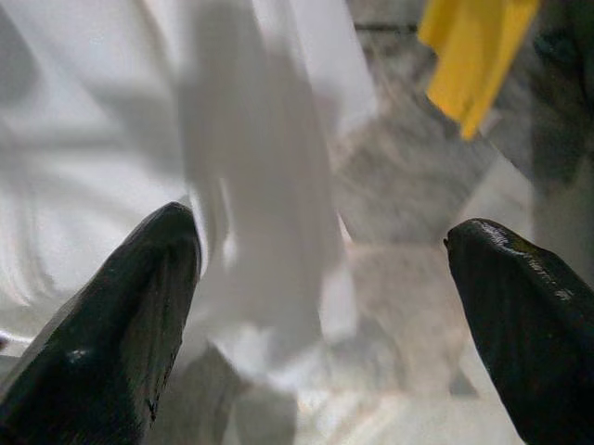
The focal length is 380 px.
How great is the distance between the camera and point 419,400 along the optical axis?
0.72 m

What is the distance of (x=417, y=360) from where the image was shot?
0.75m

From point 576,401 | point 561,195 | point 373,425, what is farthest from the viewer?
point 561,195

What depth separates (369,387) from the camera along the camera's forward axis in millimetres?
734

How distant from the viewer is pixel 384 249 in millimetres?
877

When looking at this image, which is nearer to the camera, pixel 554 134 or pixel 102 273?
pixel 102 273

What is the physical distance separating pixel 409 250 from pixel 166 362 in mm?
843

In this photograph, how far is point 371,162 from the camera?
39.33 inches

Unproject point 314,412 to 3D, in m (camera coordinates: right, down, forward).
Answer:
(0.032, 0.372, 0.723)

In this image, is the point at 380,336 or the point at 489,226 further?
the point at 380,336

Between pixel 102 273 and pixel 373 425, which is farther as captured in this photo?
pixel 373 425

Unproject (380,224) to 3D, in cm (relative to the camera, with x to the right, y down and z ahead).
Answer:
(20.1, 1.4, 90.9)

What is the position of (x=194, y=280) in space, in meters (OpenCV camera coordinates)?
(-0.028, 0.016, 0.101)

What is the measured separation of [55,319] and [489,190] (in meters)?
1.01

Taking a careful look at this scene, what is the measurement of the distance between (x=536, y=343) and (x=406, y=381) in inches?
29.45

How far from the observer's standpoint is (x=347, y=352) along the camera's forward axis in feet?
2.53

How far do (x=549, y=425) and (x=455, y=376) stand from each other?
0.77 m

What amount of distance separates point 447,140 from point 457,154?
5.1 cm

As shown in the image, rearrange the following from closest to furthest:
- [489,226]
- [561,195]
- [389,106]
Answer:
[489,226], [561,195], [389,106]

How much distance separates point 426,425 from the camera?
0.70m

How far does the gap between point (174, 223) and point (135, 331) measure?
0.099 ft

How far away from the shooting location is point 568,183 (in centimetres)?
91.4

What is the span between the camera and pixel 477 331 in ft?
0.30
